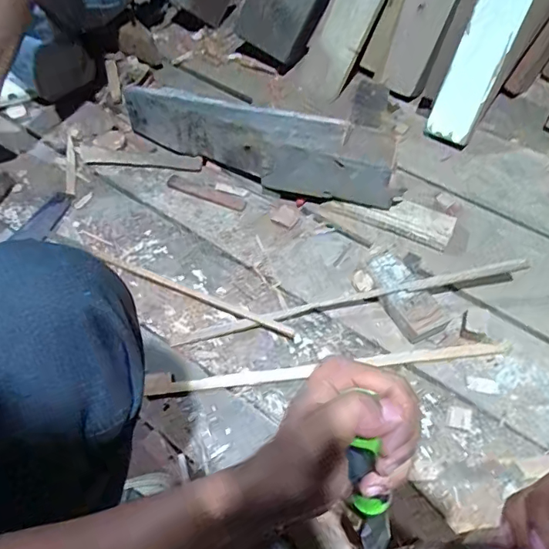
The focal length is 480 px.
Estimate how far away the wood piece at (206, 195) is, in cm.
88.9
